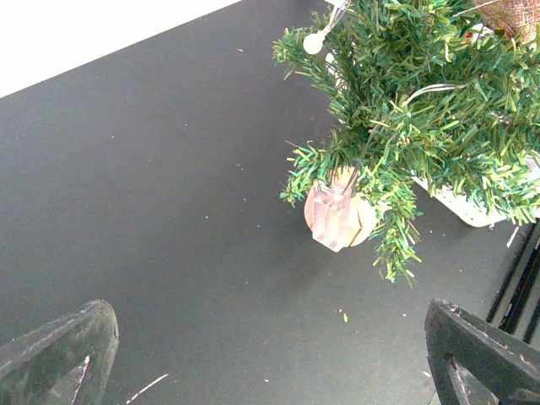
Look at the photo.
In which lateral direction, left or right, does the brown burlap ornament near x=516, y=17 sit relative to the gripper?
Right, no doubt.
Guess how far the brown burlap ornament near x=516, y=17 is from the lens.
0.165m, roughly.
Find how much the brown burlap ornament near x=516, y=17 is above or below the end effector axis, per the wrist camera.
Jog 0.085m up.
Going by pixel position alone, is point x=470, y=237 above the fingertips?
Yes.
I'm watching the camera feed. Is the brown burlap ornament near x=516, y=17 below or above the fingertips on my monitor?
In the photo, the brown burlap ornament near x=516, y=17 is above the fingertips.
